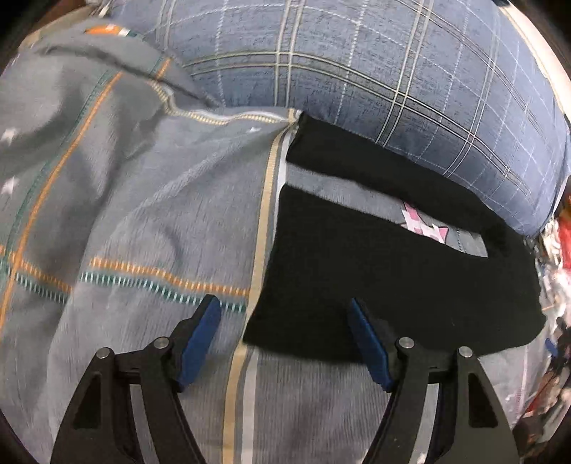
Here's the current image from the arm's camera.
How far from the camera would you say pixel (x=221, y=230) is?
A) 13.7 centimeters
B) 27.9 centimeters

A)

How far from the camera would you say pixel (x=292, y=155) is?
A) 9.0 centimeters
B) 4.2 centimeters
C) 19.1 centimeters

C)

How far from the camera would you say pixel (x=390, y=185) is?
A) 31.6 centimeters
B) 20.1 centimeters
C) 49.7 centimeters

B)

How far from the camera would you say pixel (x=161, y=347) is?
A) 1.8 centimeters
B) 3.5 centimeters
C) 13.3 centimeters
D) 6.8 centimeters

D)

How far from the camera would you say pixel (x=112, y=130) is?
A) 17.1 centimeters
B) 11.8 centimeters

B)

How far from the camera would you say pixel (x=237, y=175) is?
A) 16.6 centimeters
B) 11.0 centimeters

A)

